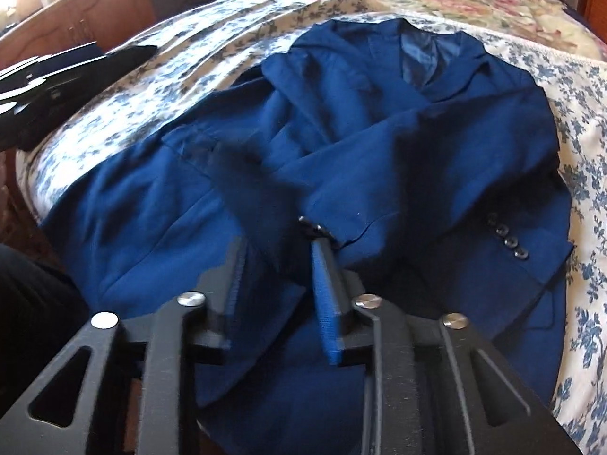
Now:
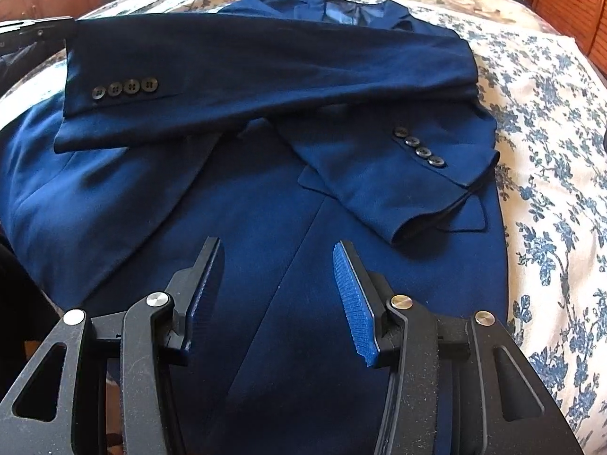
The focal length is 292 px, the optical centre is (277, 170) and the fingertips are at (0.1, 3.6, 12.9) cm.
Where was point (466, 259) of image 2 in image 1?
[532, 358]
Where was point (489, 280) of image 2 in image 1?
[545, 373]
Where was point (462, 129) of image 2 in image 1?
[543, 211]
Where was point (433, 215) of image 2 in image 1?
[515, 319]
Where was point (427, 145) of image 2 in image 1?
[514, 233]
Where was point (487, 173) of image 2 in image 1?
[561, 268]
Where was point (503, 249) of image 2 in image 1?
[561, 339]
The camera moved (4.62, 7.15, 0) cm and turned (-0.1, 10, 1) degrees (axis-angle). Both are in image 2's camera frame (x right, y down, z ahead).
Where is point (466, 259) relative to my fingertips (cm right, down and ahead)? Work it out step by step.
Match in image 1: (532, 358)
Lens distortion: too large to triangulate
Depth ≈ 13.4 cm
Right of the camera ≈ 10.7 cm
Down from the camera ≈ 5.1 cm
Offset = (right, down, depth) − fingertips = (10.7, 5.1, 13.4) − (0.1, 3.6, 12.9) = (10.6, 1.5, 0.5) cm
Is that point where the fingertips would close? no
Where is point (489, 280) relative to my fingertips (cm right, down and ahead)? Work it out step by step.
Match in image 1: (545, 373)
Lens distortion: too large to triangulate
Depth ≈ 12.0 cm
Right of the camera ≈ 11.6 cm
Down from the camera ≈ 6.0 cm
Offset = (right, down, depth) − fingertips = (11.6, 6.0, 12.0) − (0.1, 3.6, 12.9) = (11.5, 2.4, -0.9) cm
Is that point where the fingertips would close? no
